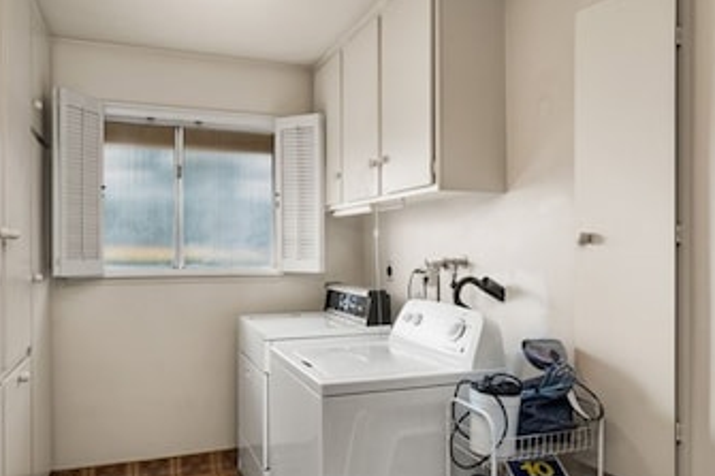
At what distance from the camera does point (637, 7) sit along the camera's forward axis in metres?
1.56

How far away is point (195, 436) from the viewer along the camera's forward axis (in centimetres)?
335

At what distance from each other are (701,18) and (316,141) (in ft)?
7.47

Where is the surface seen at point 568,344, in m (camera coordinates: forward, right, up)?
(1.83, 0.74, -0.37)

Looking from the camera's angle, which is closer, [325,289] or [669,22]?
[669,22]

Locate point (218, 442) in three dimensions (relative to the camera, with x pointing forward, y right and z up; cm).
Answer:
(341, -89, -132)

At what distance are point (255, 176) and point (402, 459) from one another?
7.81ft

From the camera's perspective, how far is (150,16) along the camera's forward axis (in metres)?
2.81

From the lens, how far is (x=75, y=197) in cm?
294

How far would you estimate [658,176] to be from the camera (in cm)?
150

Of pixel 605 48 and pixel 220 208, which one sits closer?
pixel 605 48

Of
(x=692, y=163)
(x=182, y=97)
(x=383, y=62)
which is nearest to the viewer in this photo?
(x=692, y=163)

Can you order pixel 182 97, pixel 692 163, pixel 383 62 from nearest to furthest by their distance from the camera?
pixel 692 163, pixel 383 62, pixel 182 97

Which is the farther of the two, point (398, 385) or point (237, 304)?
point (237, 304)

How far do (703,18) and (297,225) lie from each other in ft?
8.05

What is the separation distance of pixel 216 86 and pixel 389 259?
157 centimetres

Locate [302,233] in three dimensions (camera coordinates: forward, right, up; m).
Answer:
(3.44, -0.36, 0.02)

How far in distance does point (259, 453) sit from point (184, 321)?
1059mm

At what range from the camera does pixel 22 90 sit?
2.33 meters

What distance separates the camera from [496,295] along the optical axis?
2.12 meters

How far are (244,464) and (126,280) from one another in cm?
130

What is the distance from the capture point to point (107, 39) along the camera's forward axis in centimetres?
317

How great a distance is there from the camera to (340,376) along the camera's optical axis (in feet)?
5.50
